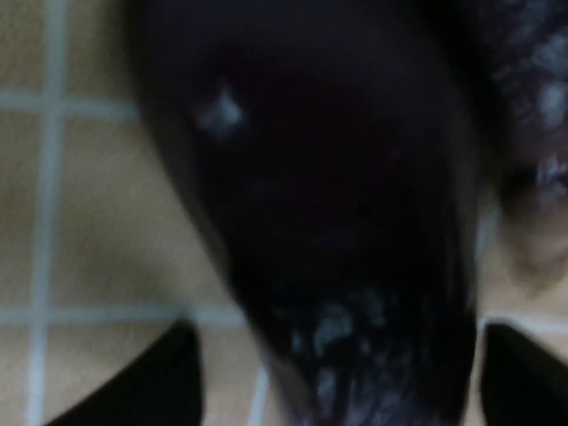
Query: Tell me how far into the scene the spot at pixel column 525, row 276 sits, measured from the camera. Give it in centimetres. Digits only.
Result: 14.5
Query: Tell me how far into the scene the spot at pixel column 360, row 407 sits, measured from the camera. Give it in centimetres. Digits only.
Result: 10.1
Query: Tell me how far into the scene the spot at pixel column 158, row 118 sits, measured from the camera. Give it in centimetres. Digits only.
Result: 9.3
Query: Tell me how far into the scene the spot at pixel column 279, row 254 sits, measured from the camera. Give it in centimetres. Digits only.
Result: 9.3
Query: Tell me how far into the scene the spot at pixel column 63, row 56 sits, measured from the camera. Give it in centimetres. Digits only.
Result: 10.0
